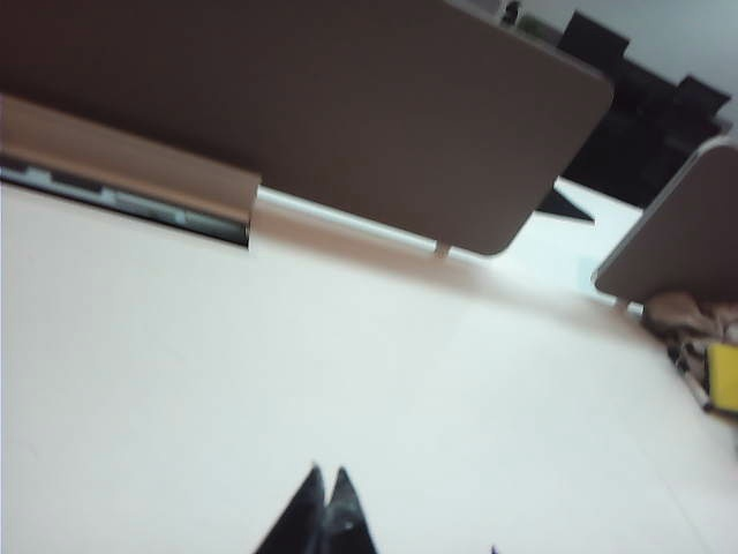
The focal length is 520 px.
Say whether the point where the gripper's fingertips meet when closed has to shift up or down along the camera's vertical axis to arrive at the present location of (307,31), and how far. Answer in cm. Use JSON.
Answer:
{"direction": "up", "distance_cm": 32.2}

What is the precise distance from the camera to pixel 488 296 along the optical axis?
824 mm

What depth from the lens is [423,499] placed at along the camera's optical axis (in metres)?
0.46

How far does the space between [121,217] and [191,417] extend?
0.929 feet

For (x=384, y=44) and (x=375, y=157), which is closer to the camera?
(x=384, y=44)

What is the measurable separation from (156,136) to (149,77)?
7.4 centimetres

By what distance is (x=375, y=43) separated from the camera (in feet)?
2.04

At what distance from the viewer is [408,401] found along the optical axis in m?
0.55

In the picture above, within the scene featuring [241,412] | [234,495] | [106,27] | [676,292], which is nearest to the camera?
[234,495]

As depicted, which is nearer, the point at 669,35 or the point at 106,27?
the point at 106,27

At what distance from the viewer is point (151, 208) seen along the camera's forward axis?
630 mm

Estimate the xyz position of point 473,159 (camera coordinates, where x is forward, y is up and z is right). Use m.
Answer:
(0.746, 0.169, 0.135)

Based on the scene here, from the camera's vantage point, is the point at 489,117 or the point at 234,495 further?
the point at 489,117

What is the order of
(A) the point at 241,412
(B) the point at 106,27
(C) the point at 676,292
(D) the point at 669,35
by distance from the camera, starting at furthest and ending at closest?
(D) the point at 669,35, (C) the point at 676,292, (B) the point at 106,27, (A) the point at 241,412

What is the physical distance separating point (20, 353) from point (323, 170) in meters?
0.43

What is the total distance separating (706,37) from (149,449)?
393.8 centimetres

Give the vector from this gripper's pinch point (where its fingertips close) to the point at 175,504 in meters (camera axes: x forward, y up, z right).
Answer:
(0.270, -0.119, -0.131)

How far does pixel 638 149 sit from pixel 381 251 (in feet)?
7.53

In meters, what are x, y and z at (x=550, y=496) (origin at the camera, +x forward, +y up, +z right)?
(0.527, -0.218, 0.172)

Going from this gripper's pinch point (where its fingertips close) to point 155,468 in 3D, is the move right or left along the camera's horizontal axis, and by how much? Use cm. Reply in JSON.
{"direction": "left", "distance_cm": 15.2}

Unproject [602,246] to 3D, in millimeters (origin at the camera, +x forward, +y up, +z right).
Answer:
(1282, 79, 546)

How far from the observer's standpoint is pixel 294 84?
2.106 ft

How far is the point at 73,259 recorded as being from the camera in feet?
1.68

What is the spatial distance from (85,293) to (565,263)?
89.3 centimetres

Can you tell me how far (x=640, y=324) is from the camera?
0.99 meters

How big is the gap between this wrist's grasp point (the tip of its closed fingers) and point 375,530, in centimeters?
35.7

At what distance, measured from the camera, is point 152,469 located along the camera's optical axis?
0.38 m
